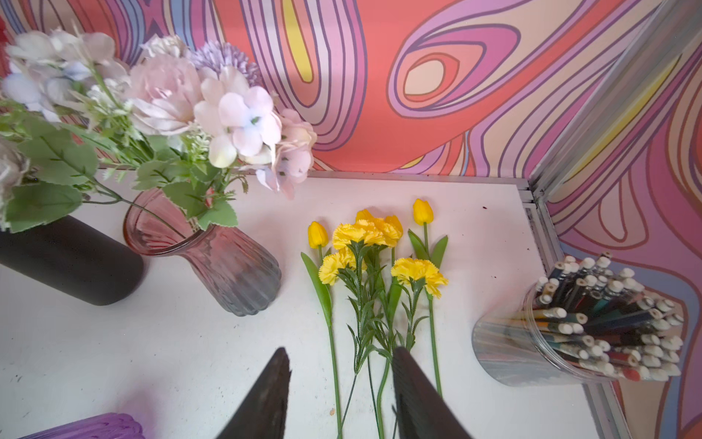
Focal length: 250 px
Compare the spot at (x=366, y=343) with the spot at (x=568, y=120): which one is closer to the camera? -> the spot at (x=366, y=343)
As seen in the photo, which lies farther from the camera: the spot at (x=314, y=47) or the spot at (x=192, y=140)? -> the spot at (x=314, y=47)
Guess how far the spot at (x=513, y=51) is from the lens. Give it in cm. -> 36.3 centimeters
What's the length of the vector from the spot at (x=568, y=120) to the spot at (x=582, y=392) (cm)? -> 37.9 centimeters
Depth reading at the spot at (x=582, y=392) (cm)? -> 33.0 centimeters
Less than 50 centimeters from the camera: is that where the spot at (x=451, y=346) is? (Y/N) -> Y
